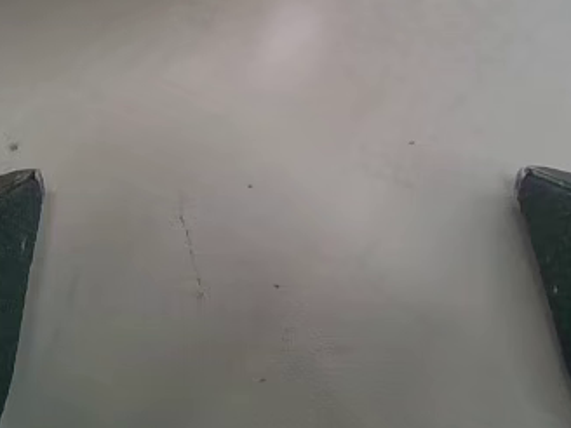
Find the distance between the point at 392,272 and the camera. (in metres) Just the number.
0.103
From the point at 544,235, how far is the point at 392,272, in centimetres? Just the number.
2.1
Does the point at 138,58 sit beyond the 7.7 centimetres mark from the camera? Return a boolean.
True
